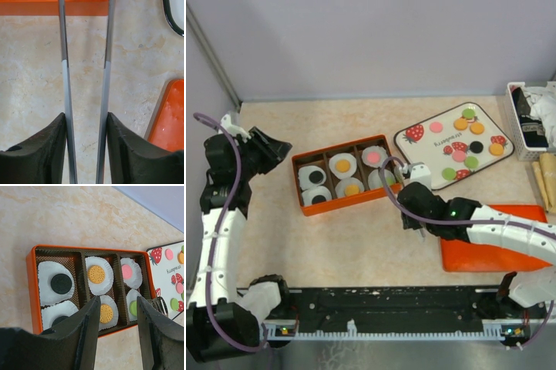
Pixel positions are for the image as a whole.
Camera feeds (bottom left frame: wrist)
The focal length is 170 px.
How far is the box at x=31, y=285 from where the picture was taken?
335 millimetres.
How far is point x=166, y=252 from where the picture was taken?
613 millimetres.
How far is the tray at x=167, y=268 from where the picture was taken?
604 millimetres.
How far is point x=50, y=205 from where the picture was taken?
413 millimetres.
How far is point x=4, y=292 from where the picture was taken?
337 millimetres.
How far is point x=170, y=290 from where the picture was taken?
592 millimetres.
